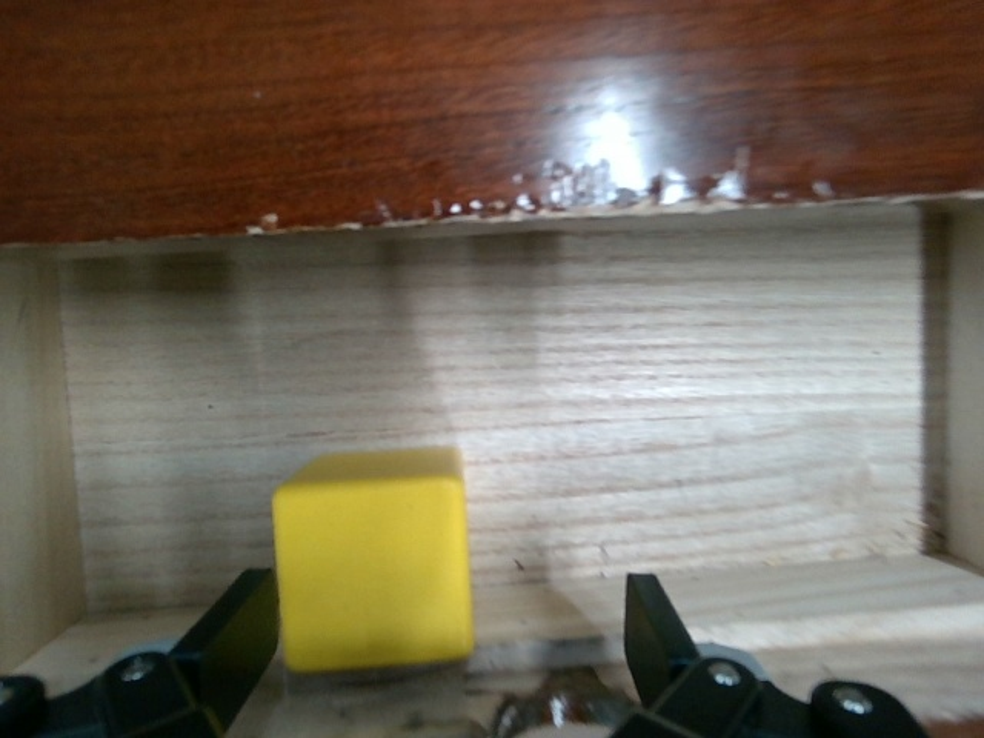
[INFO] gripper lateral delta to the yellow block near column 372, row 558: left by 2.1 centimeters
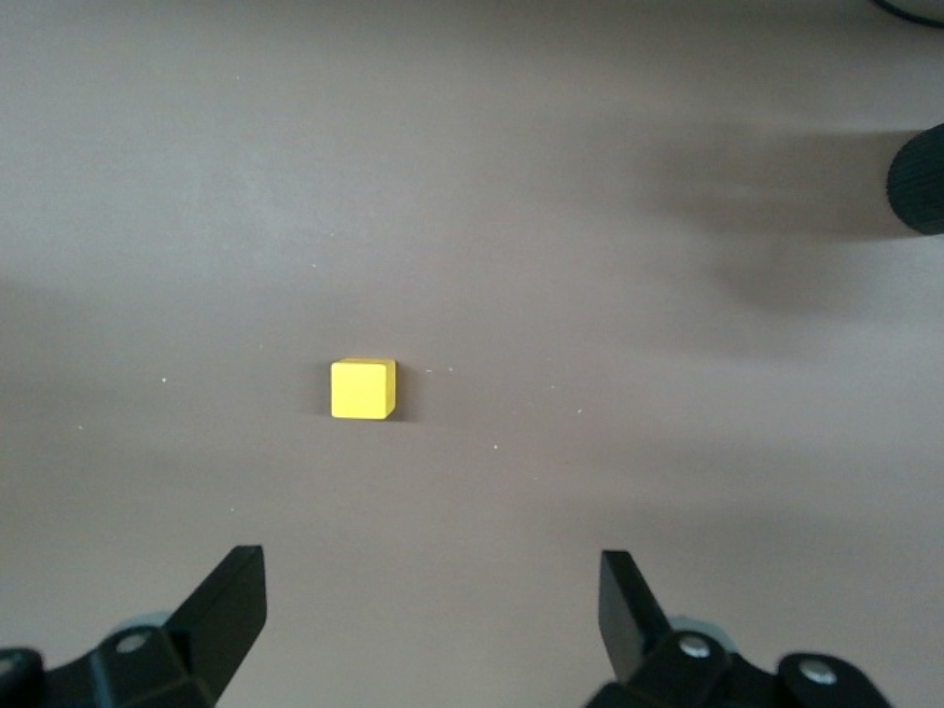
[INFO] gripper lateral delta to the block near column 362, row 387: left by 8.6 centimeters
